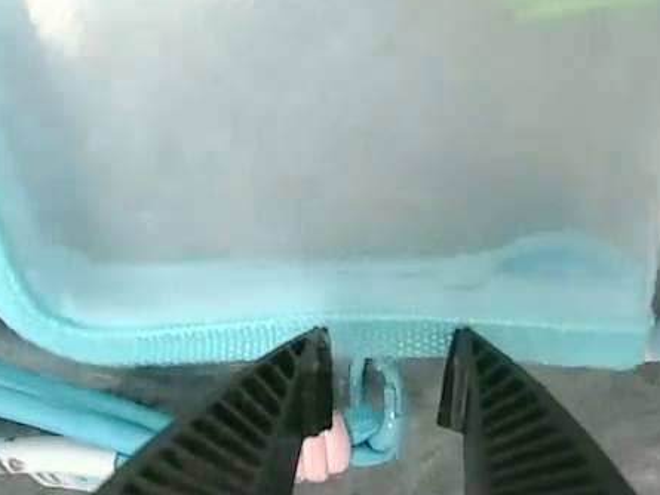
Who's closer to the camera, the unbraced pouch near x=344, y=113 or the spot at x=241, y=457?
The spot at x=241, y=457 is closer.
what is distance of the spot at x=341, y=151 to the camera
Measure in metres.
It's about 0.134 m away.
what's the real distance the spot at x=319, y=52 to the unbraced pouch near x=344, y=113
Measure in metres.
That's roughly 0.012 m.
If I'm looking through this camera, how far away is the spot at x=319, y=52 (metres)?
Roughly 0.127 m.
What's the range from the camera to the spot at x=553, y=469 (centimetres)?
I'd estimate 9.2 cm.
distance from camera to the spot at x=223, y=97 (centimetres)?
Looks like 13.2 cm.
